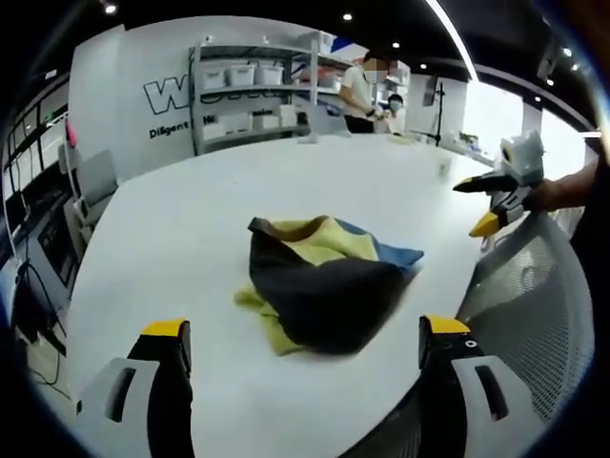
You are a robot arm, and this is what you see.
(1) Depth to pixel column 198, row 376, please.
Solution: Depth: 14.2 centimetres.
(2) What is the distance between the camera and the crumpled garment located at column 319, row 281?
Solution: Somewhere near 19.6 centimetres.
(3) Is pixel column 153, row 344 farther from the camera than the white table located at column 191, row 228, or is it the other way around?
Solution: The white table located at column 191, row 228 is further away.
